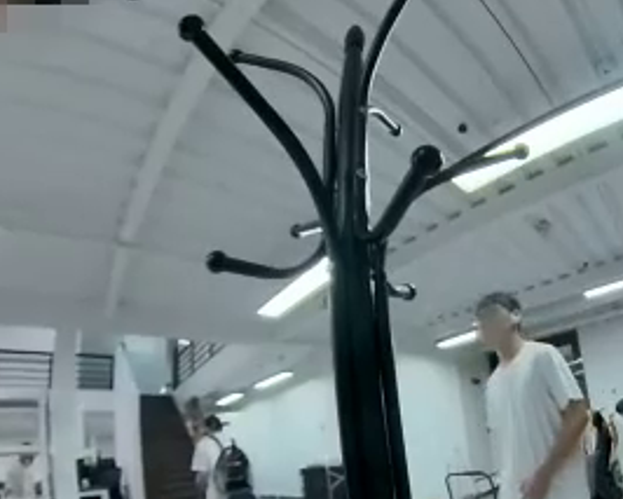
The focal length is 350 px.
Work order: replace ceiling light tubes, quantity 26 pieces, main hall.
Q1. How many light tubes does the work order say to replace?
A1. 26 pieces

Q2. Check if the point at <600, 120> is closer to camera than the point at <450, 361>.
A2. yes

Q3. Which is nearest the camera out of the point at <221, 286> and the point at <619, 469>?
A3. the point at <619, 469>

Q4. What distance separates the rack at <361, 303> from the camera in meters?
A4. 0.31 m

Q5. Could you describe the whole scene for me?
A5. A black stand with curved, knob-tipped arms rises in the foreground of a bright, white-walled indoor space. A person in a white T-shirt stands on the right, and another with a backpack is farther back near a staircase on the left. Long bright lights run along the pale ceiling.

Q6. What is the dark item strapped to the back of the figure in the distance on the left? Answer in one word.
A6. Backpack

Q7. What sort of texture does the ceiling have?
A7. Ridged, with parallel lines

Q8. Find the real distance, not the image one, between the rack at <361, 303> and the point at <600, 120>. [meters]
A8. 1.72 m

